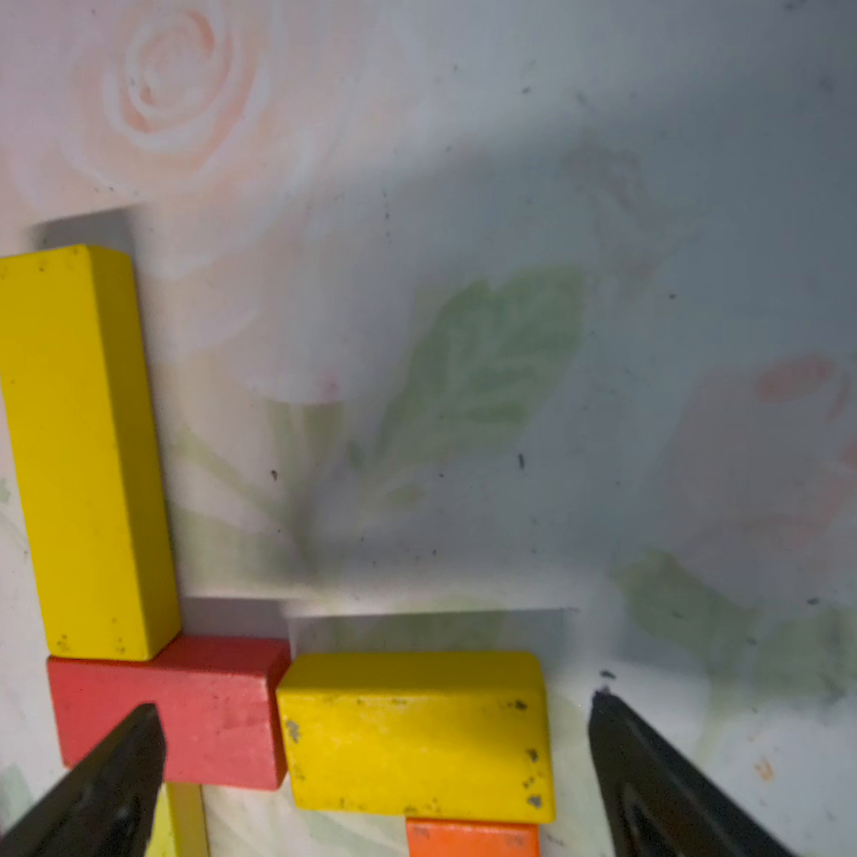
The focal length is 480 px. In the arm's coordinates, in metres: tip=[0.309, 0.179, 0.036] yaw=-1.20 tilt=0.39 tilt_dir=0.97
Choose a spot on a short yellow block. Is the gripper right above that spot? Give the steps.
Short yellow block: pixel (179, 816)
Spot straight below the gripper: (376, 672)
Gap right in the image ≈ -0.053 m
Gap up in the image ≈ -0.047 m
Image right, in the arm's axes = (cos(yaw), sin(yaw)) = (cos(-1.20), sin(-1.20)) = (0.362, -0.932)
Image up, in the arm's axes = (-sin(yaw), cos(yaw)) = (0.932, 0.362)
Move = gap right × image right + gap up × image up = -0.053 × (0.362, -0.932) + (-0.047) × (0.932, 0.362) = (-0.063, 0.032) m
Target = tip + move = (0.309, 0.179) + (-0.063, 0.032) = (0.246, 0.211) m
Length of the move = √((-0.063)² + 0.032²) = 0.071 m
Lined up (within 0.02 m)? 0.071 ≥ 0.02, so no
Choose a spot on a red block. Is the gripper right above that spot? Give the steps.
Red block: pixel (208, 683)
Spot straight below the gripper: (376, 672)
Gap right in the image ≈ -0.040 m
Gap up in the image ≈ -0.005 m
Image right, in the arm's axes = (cos(yaw), sin(yaw)) = (cos(-1.20), sin(-1.20)) = (0.362, -0.932)
Image up, in the arm's axes = (-sin(yaw), cos(yaw)) = (0.932, 0.362)
Move = gap right × image right + gap up × image up = -0.040 × (0.362, -0.932) + (-0.005) × (0.932, 0.362) = (-0.019, 0.035) m
Target = tip + move = (0.309, 0.179) + (-0.019, 0.035) = (0.290, 0.214) m
Length of the move = √((-0.019)² + 0.035²) = 0.040 m
Lined up (within 0.02 m)? 0.040 ≥ 0.02, so no
